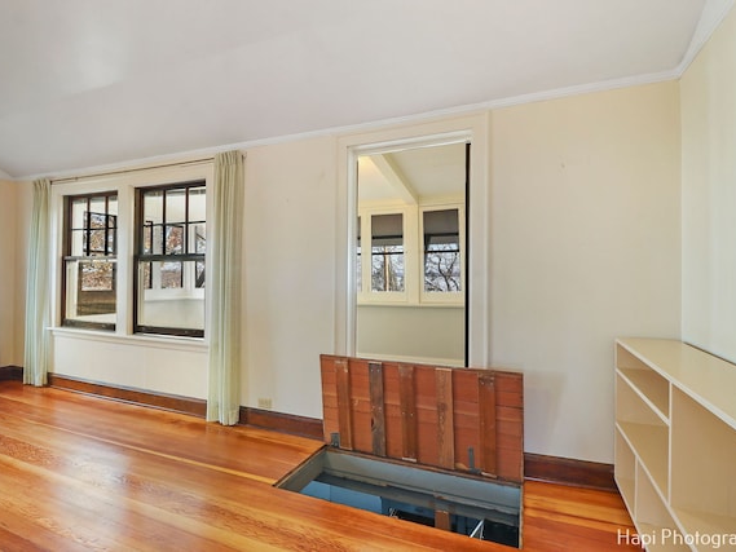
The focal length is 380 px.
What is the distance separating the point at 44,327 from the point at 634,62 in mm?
5998

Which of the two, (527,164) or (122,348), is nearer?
(527,164)

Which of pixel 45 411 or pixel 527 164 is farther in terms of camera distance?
pixel 45 411

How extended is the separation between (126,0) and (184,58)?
445mm

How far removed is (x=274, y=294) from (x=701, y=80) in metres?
3.04

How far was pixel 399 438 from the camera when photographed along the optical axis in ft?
8.94

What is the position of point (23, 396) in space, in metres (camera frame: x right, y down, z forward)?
(-3.71, 1.30, 4.07)

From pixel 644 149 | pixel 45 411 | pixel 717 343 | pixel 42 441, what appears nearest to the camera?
pixel 717 343

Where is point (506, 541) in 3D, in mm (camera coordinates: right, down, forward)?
(790, 1518, 2217)

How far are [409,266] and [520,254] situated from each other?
1.48 meters

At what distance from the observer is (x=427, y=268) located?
378cm

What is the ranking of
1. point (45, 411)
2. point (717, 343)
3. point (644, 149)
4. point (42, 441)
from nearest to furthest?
point (717, 343), point (644, 149), point (42, 441), point (45, 411)

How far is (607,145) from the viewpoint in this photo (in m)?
2.39

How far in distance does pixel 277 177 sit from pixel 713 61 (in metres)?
2.82

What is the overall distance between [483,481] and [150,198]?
4.07 metres

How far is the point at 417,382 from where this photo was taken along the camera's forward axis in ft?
8.72

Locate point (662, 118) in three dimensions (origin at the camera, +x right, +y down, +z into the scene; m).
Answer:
(1.72, -0.92, 2.28)

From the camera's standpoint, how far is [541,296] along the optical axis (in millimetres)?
2518

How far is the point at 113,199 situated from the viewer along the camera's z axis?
14.2ft

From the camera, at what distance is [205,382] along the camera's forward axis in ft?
11.8

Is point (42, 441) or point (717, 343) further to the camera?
point (42, 441)

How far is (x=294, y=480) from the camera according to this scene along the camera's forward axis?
8.41 ft

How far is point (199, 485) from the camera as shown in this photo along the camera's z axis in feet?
7.73
